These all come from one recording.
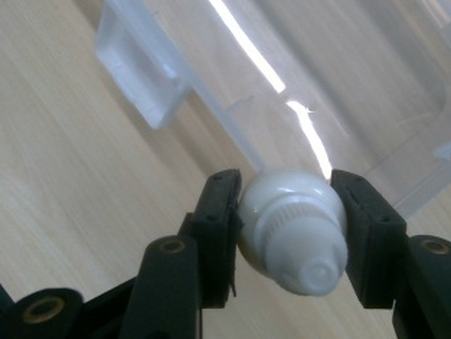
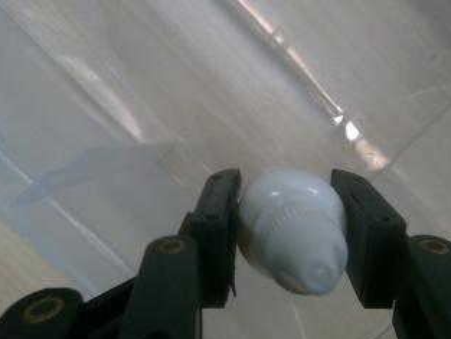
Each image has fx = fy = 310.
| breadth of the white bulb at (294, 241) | 1 inch |
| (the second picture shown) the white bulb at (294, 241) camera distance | 3 inches |
